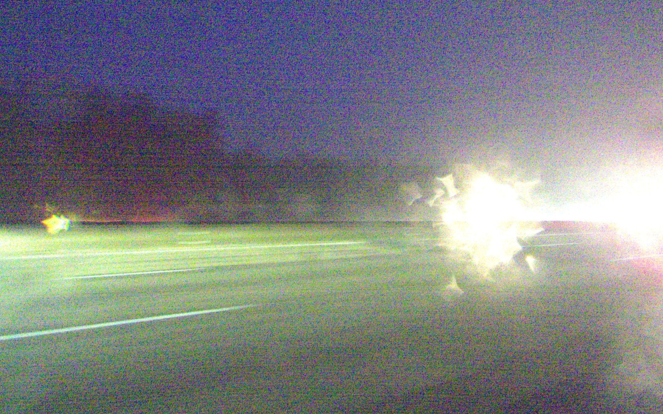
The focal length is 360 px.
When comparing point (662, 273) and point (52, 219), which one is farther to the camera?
point (52, 219)

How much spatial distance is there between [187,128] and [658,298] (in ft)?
159

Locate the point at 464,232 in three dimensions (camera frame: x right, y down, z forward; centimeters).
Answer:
(747, 139, 2005)

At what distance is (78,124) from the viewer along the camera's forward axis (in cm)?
4349

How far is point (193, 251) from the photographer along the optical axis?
11188 millimetres

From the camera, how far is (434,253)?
1167 cm

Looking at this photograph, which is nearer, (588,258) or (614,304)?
(614,304)

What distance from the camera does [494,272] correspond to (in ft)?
27.8

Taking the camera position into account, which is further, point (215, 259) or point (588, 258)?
point (588, 258)

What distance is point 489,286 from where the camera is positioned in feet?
22.9

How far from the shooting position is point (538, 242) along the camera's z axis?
15670 millimetres

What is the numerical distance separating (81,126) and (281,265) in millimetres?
44379

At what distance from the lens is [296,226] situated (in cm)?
1533

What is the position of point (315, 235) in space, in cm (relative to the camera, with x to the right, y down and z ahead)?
(-68, 120, 1566)

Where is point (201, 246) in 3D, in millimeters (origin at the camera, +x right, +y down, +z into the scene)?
(-4502, 1333, 12481)

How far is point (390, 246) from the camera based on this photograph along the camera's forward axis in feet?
43.0

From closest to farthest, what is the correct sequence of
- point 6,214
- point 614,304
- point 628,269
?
point 614,304 → point 628,269 → point 6,214

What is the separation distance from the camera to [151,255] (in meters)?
10.2

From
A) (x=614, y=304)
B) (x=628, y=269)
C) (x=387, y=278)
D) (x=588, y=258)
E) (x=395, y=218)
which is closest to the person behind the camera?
(x=614, y=304)

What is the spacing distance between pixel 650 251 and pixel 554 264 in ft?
21.7

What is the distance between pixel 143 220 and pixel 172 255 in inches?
218

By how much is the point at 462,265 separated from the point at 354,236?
7.54m

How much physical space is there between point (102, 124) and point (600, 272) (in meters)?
45.5
